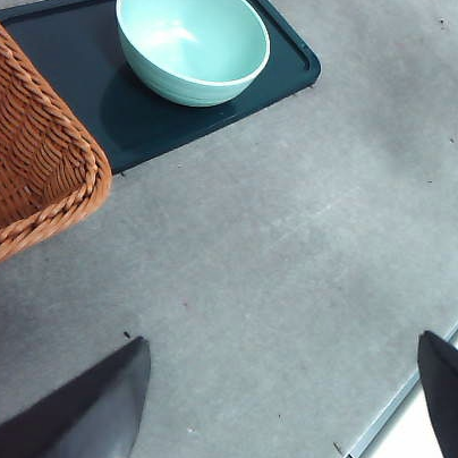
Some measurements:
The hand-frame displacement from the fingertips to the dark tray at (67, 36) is 0.18 m to the left, 0.07 m up and 0.35 m forward.
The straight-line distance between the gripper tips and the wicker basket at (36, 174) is 0.28 m.
